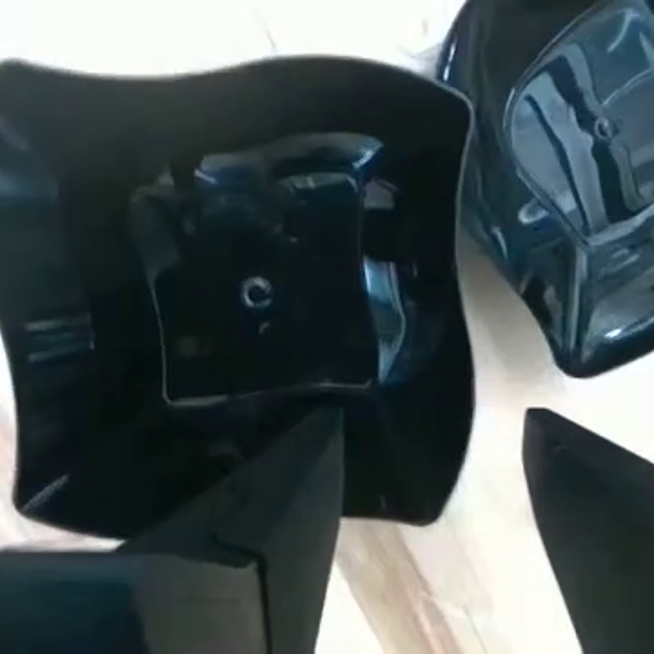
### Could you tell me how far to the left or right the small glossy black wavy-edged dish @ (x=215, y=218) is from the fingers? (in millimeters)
Left: 43 millimeters

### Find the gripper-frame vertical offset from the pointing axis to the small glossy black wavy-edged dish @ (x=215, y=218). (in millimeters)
Up: 35 millimeters

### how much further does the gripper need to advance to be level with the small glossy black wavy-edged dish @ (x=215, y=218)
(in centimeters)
2.1 centimeters

